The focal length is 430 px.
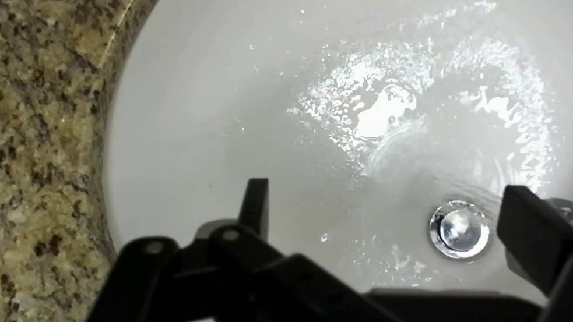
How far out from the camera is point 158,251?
0.351ft

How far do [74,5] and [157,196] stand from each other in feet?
0.477

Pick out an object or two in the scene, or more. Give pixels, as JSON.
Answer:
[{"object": "white sink", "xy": [180, 111]}]

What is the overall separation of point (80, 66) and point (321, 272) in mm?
267

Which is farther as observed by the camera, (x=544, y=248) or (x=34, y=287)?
(x=34, y=287)

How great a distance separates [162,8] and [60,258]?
17.9 cm

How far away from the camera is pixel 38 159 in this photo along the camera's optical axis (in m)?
0.297

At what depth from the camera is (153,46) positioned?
0.299m

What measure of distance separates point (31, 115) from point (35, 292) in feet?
0.385

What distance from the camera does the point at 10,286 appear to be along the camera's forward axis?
0.962ft

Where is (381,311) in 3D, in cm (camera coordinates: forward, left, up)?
(7.9, -1.8, -2.8)

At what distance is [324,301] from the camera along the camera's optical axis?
3.32 inches

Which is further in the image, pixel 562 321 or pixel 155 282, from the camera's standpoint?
pixel 155 282

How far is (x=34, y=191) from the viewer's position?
29.6 centimetres

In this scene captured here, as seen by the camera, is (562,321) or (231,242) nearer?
(562,321)

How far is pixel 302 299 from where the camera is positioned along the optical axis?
85 millimetres

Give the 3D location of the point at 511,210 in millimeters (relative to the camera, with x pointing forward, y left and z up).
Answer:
(150, -81, -18)

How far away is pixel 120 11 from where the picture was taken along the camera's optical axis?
29.5cm
